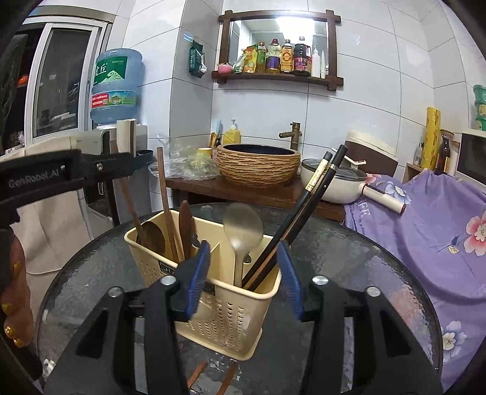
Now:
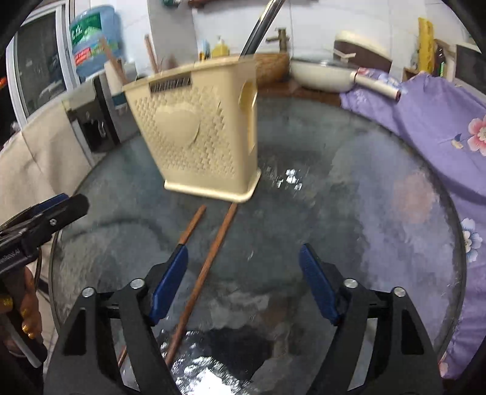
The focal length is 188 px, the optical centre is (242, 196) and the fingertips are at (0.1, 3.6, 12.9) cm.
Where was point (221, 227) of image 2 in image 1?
[222, 384]
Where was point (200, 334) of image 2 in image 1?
out of view
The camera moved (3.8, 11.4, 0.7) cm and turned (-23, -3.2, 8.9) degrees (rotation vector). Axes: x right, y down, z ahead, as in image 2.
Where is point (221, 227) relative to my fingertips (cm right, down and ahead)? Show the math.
In image 1: (222, 384)
Lens distortion: too large to triangulate
Depth ≈ 19.8 cm
Right of the camera = (x - centre x) × depth / focal length = (221 - 242) × 19.8 / 188 = -2.2 cm
Down from the camera = (y - centre y) × depth / focal length = (227 - 196) × 19.8 / 188 = 3.3 cm
From the fingertips = (right, down, depth) - fingertips = (-2.2, 3.3, 19.8) - (0.1, 3.6, 12.9) = (-2.3, -0.3, 6.9) cm
Between the fingers? no
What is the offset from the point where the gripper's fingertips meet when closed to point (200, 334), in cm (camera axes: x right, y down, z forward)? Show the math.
In image 1: out of view, so can't triangulate
Depth ≈ 12.0 cm
Right of the camera ≈ -3.5 cm
Down from the camera ≈ 11.4 cm
From the fingertips = (right, down, depth) - fingertips = (-3.5, 11.4, 12.0) - (0.1, 3.6, 12.9) = (-3.6, 7.8, -0.9) cm
Between the fingers? no
